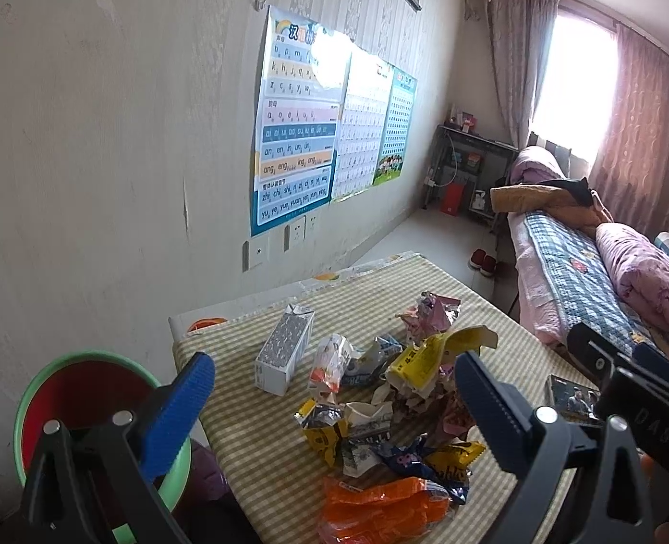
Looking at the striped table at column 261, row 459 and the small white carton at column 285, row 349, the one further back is the small white carton.
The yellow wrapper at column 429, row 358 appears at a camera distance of 29 centimetres.
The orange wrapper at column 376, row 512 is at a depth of 19 centimetres.
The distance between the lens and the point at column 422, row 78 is 139 centimetres.
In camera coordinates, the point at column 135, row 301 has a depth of 50 centimetres.
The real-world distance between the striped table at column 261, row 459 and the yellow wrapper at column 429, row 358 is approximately 21 centimetres.
